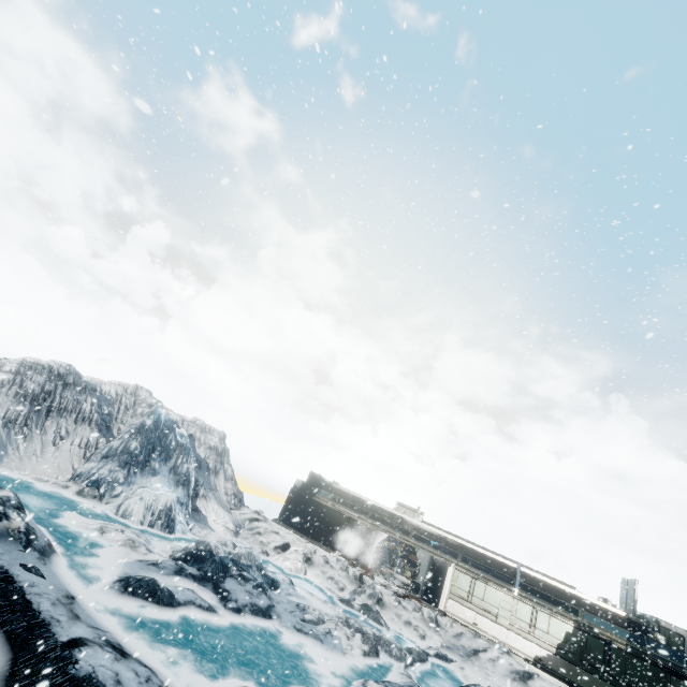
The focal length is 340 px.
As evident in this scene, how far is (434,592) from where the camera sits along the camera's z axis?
23.2 m

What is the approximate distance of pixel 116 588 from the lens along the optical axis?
9.93 meters

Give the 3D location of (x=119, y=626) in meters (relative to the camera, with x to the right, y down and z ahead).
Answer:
(-5.68, 7.18, 8.72)

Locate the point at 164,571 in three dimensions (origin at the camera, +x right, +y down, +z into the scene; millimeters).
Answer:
(-6439, 8218, 12375)

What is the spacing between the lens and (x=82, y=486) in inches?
670

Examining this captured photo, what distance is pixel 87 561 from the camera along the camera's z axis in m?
11.1

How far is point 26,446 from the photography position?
1731cm

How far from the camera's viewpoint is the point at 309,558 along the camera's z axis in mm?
22000

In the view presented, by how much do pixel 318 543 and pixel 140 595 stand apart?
18929mm

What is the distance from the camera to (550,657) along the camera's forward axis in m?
19.7

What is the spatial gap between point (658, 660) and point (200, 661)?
2363cm

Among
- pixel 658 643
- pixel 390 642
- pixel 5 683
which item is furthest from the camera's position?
pixel 658 643

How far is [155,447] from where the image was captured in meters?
22.3

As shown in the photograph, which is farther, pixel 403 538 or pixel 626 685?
pixel 403 538

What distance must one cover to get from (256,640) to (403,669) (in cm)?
644

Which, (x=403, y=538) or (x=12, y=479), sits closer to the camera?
(x=12, y=479)

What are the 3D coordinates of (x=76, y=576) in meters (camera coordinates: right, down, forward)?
(-7.79, 6.82, 10.03)

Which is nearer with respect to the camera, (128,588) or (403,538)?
(128,588)

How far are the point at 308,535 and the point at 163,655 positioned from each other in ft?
69.0

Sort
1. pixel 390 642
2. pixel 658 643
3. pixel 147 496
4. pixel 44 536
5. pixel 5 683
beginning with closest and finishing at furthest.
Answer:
1. pixel 5 683
2. pixel 44 536
3. pixel 390 642
4. pixel 147 496
5. pixel 658 643

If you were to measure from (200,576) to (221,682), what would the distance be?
528cm

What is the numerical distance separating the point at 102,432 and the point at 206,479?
7976mm

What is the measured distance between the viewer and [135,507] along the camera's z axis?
16578mm
